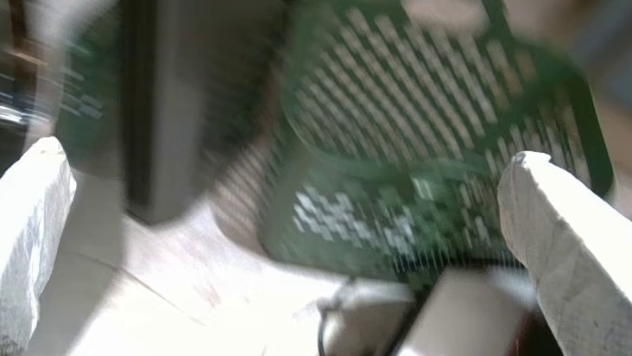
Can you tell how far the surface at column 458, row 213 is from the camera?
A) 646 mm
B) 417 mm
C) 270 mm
A
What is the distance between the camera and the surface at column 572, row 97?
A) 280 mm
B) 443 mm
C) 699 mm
C
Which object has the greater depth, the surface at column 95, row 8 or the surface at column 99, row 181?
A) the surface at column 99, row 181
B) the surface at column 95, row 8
A
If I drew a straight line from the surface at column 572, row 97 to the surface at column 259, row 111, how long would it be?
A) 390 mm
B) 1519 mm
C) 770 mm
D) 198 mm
A
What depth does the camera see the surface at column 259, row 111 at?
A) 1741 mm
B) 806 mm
B
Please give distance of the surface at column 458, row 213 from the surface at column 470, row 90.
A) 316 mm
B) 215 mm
B
